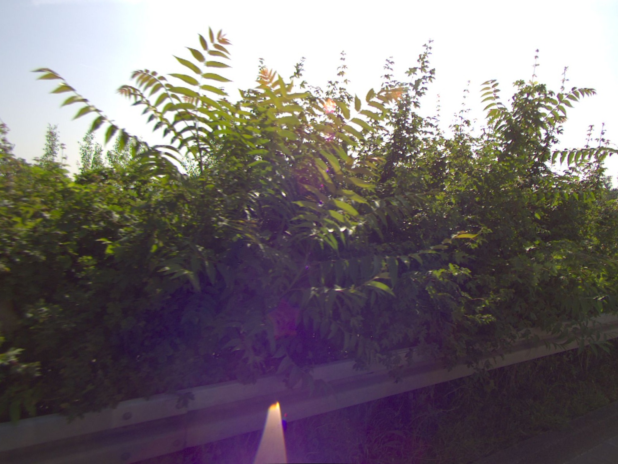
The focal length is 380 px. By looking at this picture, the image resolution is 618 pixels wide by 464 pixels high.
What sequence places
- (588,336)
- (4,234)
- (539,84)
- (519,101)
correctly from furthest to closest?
(588,336) → (519,101) → (539,84) → (4,234)

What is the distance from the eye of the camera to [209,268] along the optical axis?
1751mm

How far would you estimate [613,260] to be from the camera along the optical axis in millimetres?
3089

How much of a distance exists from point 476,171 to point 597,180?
67.8 inches

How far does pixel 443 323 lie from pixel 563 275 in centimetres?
90

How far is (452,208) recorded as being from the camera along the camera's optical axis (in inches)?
118

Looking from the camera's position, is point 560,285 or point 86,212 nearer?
point 86,212

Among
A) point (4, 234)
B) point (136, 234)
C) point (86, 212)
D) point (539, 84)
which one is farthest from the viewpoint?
point (539, 84)

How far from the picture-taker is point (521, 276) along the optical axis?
7.93ft

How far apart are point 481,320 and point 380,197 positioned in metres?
0.87

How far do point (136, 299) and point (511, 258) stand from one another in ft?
8.27

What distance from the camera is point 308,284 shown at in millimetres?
2122

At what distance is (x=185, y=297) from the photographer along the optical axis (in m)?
1.88

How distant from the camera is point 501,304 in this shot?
7.65ft

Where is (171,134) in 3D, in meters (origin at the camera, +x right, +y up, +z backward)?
(-0.72, 0.49, -2.00)

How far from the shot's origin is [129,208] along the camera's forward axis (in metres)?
2.56

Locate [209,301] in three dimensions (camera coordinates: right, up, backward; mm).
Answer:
(-498, -331, -1900)

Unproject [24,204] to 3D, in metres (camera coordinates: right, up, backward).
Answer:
(-1.18, 0.11, -1.60)

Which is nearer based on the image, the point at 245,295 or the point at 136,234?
the point at 245,295

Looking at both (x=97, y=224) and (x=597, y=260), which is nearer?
(x=97, y=224)

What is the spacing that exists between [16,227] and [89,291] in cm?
39

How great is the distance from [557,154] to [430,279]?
186 cm

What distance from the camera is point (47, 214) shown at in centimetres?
171
